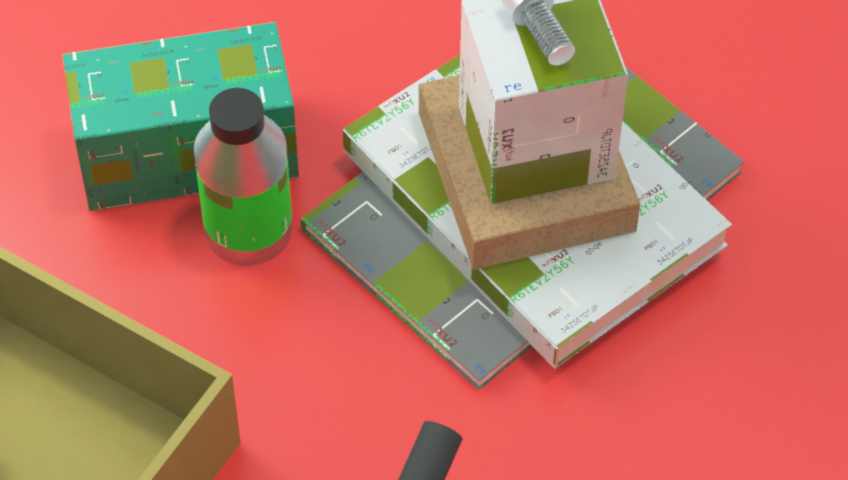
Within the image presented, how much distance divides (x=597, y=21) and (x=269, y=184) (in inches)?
8.09

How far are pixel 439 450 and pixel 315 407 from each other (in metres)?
0.169

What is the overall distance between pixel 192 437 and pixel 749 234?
0.364 metres

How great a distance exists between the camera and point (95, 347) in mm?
1304

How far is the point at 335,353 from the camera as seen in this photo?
1.339 meters

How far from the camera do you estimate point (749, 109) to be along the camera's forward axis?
1436 millimetres

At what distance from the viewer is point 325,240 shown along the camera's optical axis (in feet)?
4.489

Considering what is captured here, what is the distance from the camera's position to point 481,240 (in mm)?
1306

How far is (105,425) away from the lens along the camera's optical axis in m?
1.309

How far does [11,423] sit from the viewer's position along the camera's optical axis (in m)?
1.309

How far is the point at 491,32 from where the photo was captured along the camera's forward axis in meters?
1.263

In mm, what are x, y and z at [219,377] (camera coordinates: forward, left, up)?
(1243, 108, -73)

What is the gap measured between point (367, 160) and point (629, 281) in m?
0.174

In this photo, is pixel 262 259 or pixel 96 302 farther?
pixel 262 259

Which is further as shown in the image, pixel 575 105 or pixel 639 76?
pixel 639 76

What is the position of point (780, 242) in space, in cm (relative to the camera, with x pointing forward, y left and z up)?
(138.2, -21.0, -0.1)

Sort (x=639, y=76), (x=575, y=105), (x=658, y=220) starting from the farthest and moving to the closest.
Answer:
(x=639, y=76)
(x=658, y=220)
(x=575, y=105)
